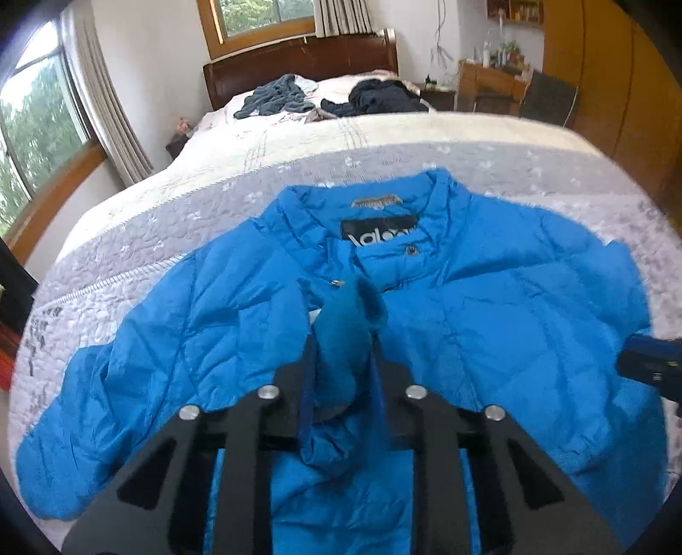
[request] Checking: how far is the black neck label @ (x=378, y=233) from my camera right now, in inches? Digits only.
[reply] 8.5
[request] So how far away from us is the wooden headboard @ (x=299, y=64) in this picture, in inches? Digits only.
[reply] 69.3
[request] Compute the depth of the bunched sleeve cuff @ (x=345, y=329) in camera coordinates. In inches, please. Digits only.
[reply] 4.6
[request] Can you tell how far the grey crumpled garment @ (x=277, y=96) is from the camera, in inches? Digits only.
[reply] 63.0
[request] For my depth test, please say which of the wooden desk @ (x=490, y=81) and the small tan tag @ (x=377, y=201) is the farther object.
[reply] wooden desk
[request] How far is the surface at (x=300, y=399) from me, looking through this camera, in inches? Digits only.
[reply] 3.0
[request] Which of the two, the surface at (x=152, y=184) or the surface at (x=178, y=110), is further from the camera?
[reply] surface at (x=178, y=110)
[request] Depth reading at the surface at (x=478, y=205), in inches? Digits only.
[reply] 8.4
